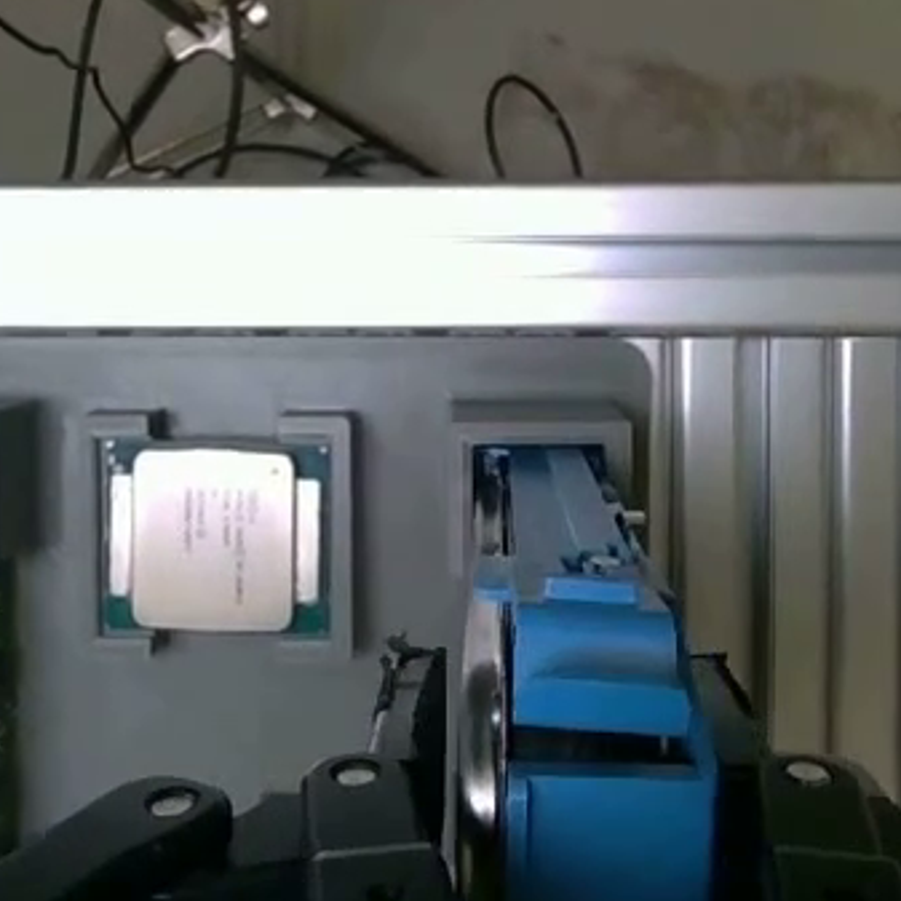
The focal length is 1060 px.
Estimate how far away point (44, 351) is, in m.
0.257
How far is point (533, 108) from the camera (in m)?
1.102
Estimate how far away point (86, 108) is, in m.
1.106
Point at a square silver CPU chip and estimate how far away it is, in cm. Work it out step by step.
Pixel: (215, 565)
Opposite edges: (211, 628), (217, 449)
Span in pixels = √((217 − 211)² + (628 − 449)²) = 179 px
True span ≈ 4.2 cm
Depth = focal length × true span ÷ span in pixels = 1060 × 4.2 ÷ 179 = 24.9 cm
